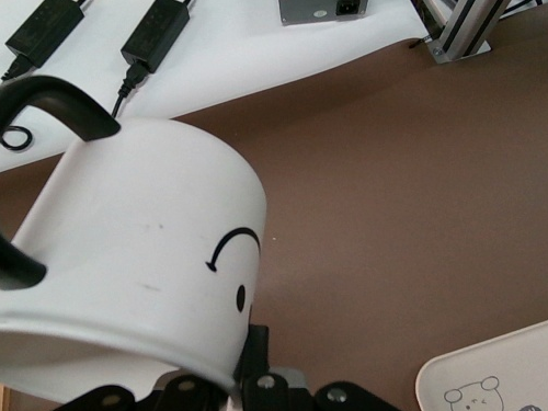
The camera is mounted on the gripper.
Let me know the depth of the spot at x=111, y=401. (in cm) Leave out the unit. 11
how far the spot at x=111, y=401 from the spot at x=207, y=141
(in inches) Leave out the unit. 3
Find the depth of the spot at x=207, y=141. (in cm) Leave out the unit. 15
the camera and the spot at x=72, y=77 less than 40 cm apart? no
